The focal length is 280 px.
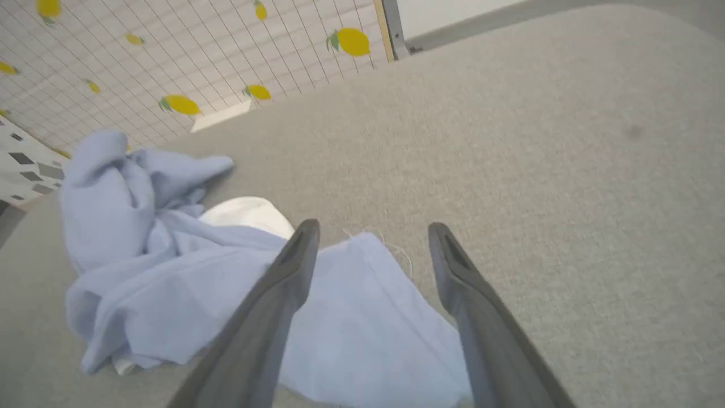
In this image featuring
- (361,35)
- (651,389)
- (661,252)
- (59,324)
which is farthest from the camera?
(361,35)

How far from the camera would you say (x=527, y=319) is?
0.528 ft

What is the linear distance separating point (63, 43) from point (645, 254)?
3.800ft

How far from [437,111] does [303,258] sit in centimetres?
23.0

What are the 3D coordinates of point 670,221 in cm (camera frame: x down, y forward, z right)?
(1.1, 16.6, 19.1)

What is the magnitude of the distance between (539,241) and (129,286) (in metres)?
0.267

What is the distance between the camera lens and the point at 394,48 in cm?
86.9

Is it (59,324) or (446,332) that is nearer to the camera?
(446,332)

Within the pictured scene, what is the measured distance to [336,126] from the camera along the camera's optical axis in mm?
306

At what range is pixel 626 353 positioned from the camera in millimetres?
140

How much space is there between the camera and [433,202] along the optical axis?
0.702 feet

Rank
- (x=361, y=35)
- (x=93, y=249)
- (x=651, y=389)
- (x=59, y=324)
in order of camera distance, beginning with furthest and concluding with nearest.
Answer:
1. (x=361, y=35)
2. (x=59, y=324)
3. (x=93, y=249)
4. (x=651, y=389)

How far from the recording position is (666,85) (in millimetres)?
223

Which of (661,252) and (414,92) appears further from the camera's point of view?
(414,92)

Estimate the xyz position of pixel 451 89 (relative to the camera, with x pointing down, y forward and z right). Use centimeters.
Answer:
(-11.8, 28.7, 9.1)

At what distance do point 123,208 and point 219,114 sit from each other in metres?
0.761

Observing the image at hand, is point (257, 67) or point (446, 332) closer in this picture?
point (446, 332)

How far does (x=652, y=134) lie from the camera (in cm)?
20.1

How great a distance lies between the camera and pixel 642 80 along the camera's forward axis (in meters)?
0.232

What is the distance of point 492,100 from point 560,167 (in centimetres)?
9.5

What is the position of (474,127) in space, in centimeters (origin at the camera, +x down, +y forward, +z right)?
(-6.8, 24.6, 9.9)

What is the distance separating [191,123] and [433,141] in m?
0.922

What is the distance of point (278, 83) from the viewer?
2.666 ft
